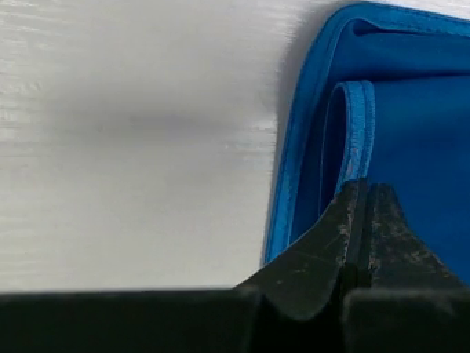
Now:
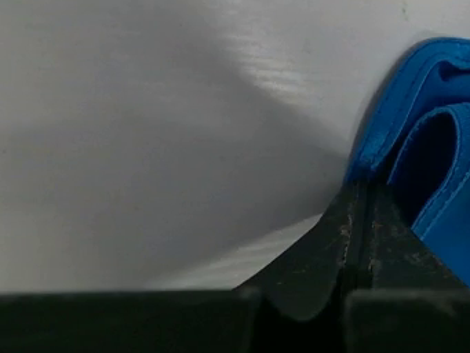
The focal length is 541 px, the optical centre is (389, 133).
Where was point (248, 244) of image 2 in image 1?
[200, 170]
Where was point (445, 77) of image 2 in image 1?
[365, 32]
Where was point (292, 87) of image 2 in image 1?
[222, 36]
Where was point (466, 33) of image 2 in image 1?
out of view
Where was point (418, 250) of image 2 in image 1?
on the gripper
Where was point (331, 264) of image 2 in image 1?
on the gripper
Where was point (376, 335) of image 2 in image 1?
on the gripper
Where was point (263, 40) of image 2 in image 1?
out of view
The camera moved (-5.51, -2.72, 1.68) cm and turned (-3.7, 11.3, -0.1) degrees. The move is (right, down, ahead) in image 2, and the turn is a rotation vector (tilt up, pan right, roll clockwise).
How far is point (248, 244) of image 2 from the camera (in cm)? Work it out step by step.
Same point in image 1: (200, 170)
Lens distortion: small
Corrected for the turn = (200, 170) rotated by (3.7, -11.3, 0.1) degrees = (70, 136)
Parallax in x = 70 − 248 = -178 px
Pixels from centre = 70 − 389 = -319 px
Depth = (focal length × move right − pixels from centre × move ahead) / parallax = (541 × (-5.51) − (-319) × 1.68) / (-178) = (-2980.91 − (-535.92)) / (-178) = -2444.99 / (-178) = 13.7 cm
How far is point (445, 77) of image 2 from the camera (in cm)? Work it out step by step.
Same point in image 1: (365, 32)
Lens distortion: small
Corrected for the turn = (365, 32) rotated by (3.7, -11.3, 0.1) degrees = (255, -8)
Parallax in x = 255 − 445 = -190 px
Pixels from centre = 255 − 389 = -134 px
Depth = (focal length × move right − pixels from centre × move ahead) / parallax = (541 × (-5.51) − (-134) × 1.68) / (-190) = (-2980.91 − (-225.12)) / (-190) = -2755.79 / (-190) = 14.5 cm
